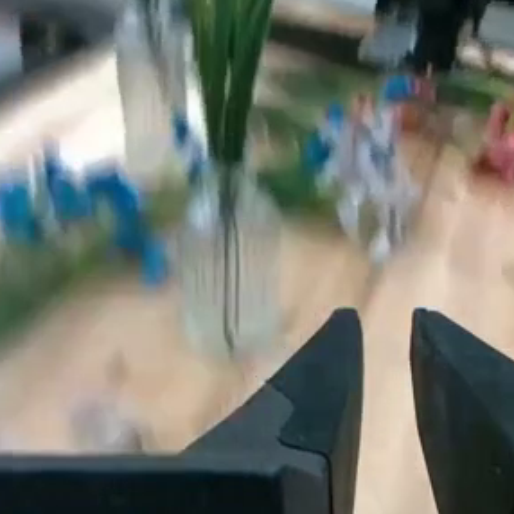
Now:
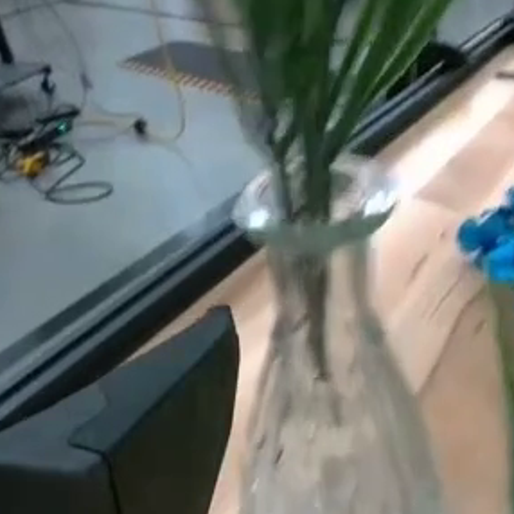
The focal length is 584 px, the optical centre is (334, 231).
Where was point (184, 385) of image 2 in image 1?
on the gripper
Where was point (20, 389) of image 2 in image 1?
out of view
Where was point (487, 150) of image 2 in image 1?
[72, 116]
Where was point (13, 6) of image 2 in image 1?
out of view
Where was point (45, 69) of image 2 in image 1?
out of view
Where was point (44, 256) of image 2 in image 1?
out of view
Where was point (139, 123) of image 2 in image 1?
out of view
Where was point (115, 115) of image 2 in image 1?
out of view
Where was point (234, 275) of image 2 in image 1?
out of view
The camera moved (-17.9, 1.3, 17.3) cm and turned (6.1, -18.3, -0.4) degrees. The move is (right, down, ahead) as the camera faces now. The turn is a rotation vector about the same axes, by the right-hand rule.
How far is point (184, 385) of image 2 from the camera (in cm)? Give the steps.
Same point in image 1: it moves with the camera, so can't triangulate
Estimated depth ~ 7.7 cm
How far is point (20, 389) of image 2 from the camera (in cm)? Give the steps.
Same point in image 1: out of view, so can't triangulate
Estimated depth ~ 26.6 cm
